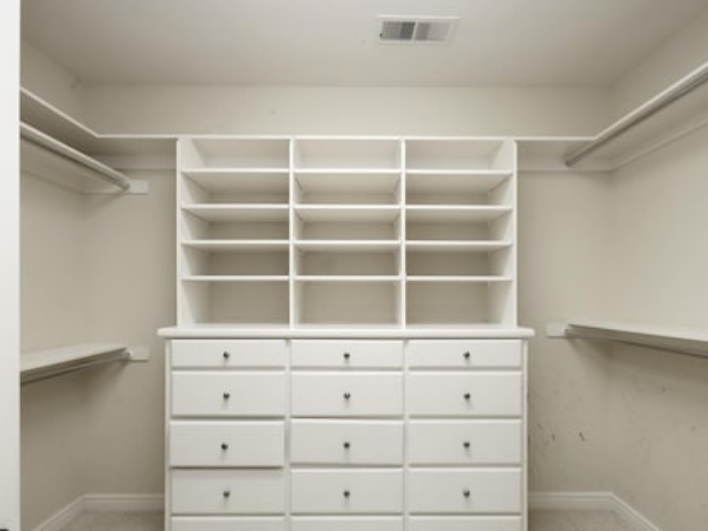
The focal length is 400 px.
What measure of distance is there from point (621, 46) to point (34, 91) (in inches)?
117

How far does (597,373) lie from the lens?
2.37 meters

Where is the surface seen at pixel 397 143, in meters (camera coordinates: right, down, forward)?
(0.23, -0.62, 2.14)

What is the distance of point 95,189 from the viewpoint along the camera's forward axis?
94.3 inches

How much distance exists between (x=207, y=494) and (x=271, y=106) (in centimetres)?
211

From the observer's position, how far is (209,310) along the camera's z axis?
2371mm

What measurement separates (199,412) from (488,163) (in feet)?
6.66

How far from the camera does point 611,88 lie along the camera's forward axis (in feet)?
8.27

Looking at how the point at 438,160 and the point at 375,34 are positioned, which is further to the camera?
the point at 438,160

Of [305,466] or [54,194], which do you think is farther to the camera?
[54,194]

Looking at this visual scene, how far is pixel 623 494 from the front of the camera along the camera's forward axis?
221 cm

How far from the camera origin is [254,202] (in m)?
2.44

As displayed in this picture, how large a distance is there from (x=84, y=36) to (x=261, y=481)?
2300 mm

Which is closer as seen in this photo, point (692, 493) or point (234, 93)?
point (692, 493)

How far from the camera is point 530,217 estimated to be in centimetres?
247

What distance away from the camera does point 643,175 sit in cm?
221

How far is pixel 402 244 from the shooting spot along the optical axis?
79.2 inches

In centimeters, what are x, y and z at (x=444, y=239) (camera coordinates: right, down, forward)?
(55, -14, 244)

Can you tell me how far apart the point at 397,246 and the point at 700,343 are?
126 cm

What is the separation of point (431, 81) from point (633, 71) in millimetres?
1105

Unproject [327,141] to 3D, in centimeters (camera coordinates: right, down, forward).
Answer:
(-14, -62, 213)
